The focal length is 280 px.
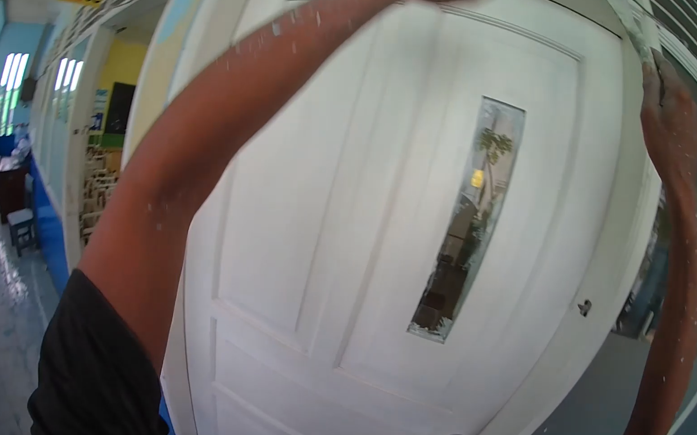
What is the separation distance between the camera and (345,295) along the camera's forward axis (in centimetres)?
47.6

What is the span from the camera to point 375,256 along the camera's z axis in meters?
0.452

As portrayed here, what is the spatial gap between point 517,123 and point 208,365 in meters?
0.952

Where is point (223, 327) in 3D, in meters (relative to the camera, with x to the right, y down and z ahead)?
(-0.316, 0.280, 0.611)

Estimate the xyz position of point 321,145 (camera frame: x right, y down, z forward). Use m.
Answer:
(-0.047, -0.123, 0.461)

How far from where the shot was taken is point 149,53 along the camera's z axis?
478mm

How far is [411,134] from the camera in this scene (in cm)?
41.0

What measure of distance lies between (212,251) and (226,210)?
11.2cm

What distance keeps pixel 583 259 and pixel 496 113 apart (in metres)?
0.282

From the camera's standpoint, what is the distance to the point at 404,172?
0.421 meters

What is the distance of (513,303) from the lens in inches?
15.07

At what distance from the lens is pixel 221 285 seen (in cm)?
59.2

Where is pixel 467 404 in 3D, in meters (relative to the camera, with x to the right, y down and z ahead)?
(0.234, 0.364, 0.412)

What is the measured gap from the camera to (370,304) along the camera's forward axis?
1.524 ft

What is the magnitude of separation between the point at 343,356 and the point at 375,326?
10.3 centimetres

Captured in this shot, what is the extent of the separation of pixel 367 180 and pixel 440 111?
161mm

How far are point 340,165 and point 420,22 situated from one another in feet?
0.973

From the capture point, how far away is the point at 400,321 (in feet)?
1.476
